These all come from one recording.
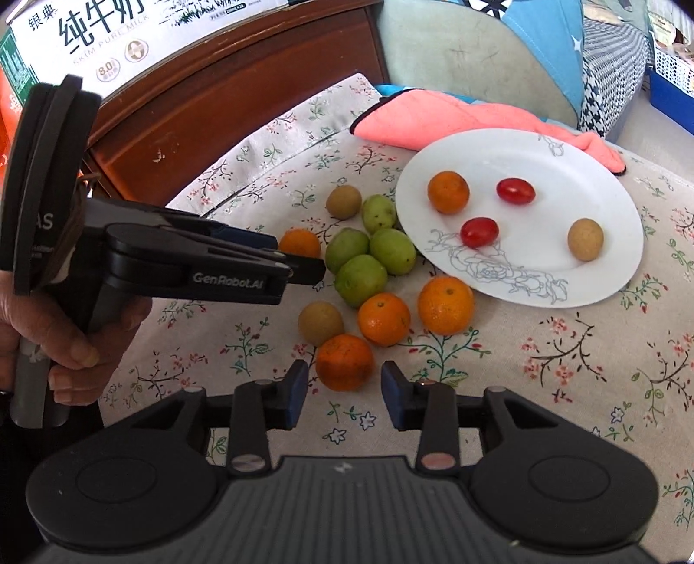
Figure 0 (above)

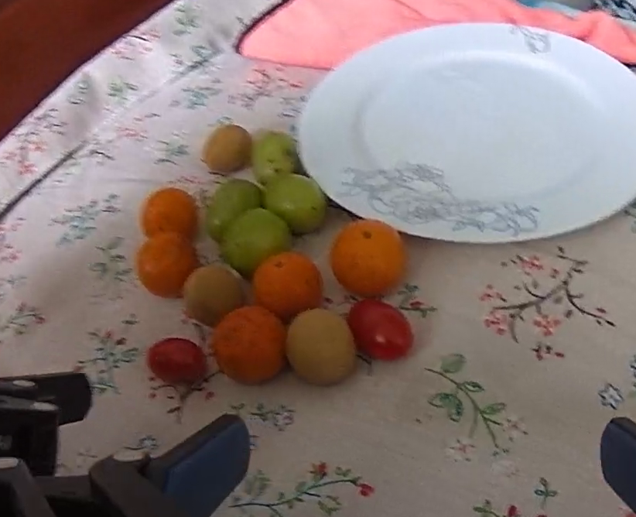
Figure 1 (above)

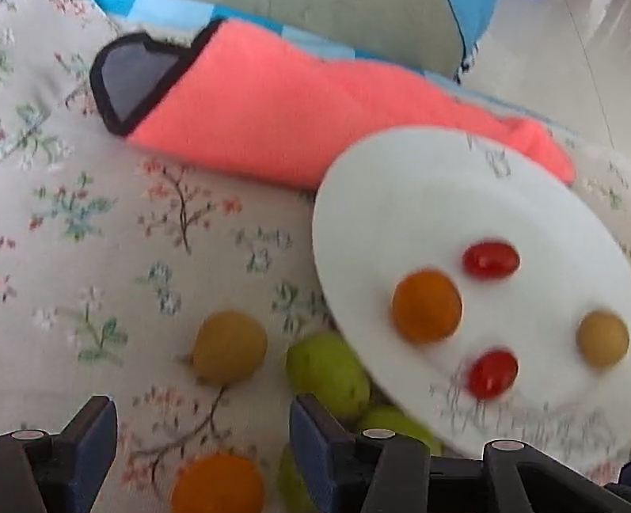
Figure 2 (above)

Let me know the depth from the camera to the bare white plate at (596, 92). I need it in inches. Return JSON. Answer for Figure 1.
{"result_in": 12.0}
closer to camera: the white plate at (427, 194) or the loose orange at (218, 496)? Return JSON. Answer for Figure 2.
{"result": "loose orange"}
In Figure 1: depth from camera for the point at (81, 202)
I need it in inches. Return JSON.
{"result_in": 14.2}
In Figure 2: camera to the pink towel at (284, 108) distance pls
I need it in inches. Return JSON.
{"result_in": 12.1}
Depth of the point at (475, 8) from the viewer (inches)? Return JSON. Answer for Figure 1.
{"result_in": 15.0}
